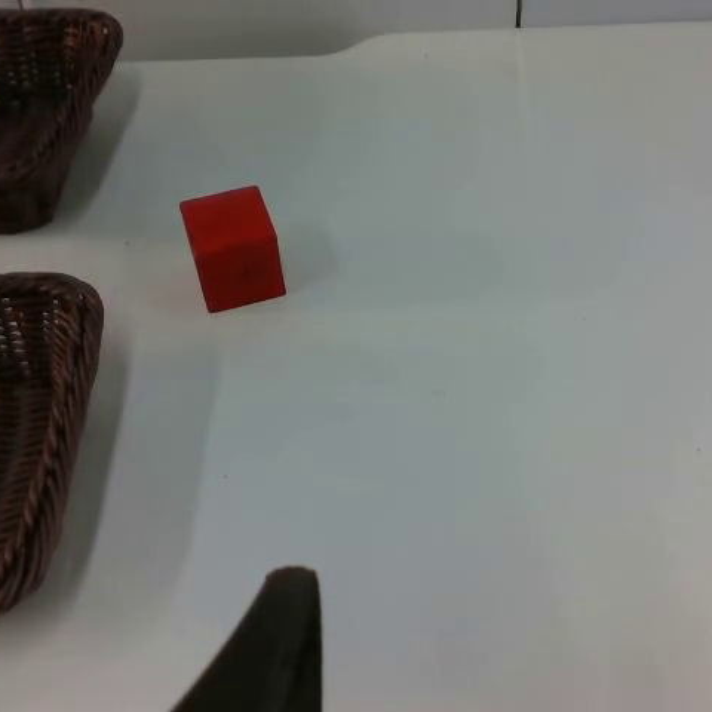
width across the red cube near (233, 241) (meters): 0.048
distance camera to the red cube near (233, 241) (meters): 0.514
